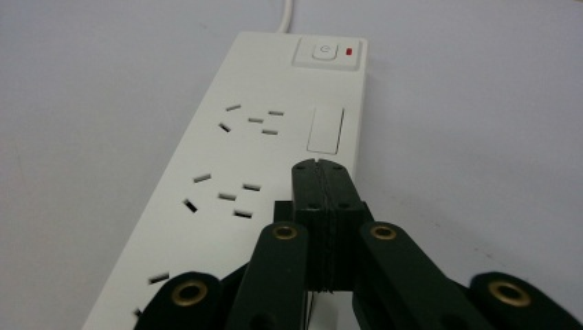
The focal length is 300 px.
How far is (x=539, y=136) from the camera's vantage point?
16.1 centimetres

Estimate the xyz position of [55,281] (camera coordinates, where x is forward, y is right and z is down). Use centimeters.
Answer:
(13.5, -10.7, 5.3)

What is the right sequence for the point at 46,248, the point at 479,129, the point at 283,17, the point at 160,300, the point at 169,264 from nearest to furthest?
the point at 160,300 < the point at 169,264 < the point at 46,248 < the point at 479,129 < the point at 283,17

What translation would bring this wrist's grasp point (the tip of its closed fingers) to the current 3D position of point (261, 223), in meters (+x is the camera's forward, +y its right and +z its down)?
(0.006, -0.020, 0.017)

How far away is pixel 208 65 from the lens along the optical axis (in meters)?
0.218

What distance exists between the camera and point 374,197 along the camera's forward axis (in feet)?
0.487

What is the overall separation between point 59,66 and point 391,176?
25.7 centimetres

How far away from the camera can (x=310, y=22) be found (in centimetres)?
23.9

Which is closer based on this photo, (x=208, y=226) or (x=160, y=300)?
(x=160, y=300)

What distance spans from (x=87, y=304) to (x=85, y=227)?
0.128 feet

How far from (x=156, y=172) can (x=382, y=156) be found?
0.411 ft

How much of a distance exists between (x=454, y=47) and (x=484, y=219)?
13.2 centimetres

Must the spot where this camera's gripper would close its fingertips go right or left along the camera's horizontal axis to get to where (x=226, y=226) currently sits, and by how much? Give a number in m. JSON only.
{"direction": "left", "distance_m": 0.035}

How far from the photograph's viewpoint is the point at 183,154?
0.141m

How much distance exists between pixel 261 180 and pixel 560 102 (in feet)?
0.593

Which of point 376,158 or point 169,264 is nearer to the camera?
point 169,264

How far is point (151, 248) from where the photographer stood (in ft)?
0.381

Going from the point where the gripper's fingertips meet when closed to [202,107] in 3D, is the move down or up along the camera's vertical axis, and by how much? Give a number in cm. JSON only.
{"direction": "up", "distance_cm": 3.7}

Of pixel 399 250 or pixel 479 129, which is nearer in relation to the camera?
pixel 399 250

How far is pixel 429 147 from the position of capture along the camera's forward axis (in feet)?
0.534

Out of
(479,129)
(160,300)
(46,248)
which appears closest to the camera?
(160,300)

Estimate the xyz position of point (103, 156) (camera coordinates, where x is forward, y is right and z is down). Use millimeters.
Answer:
(176, -111, -5)

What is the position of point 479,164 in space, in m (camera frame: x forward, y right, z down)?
(0.154, 0.098, 0.000)

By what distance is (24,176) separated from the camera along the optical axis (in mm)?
171

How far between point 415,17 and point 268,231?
0.233 m

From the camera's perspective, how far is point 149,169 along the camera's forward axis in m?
0.168

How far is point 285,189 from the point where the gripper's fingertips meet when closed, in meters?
0.018
